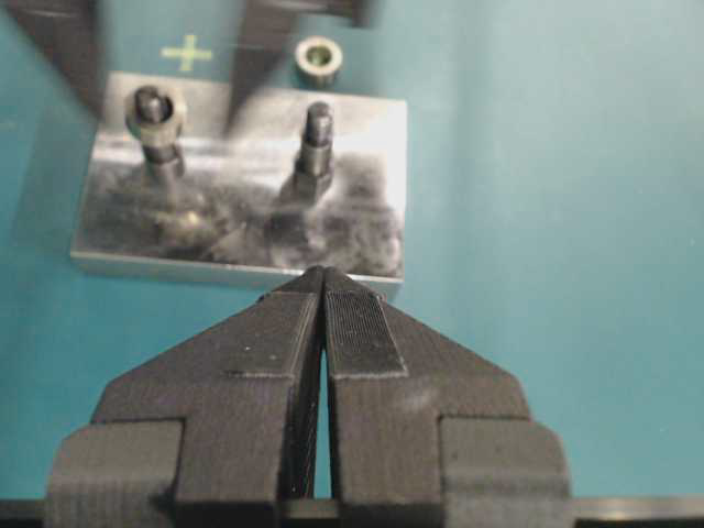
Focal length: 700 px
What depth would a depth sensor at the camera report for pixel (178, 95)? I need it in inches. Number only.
12.2

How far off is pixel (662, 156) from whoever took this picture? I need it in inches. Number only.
15.3

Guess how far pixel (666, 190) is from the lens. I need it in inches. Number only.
14.9

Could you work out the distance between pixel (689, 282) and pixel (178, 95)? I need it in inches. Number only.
10.6

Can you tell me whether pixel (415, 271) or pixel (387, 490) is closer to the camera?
pixel (387, 490)

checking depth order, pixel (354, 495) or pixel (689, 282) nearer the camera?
pixel (354, 495)

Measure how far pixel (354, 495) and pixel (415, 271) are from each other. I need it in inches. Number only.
11.0

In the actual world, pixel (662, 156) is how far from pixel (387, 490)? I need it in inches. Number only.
14.6

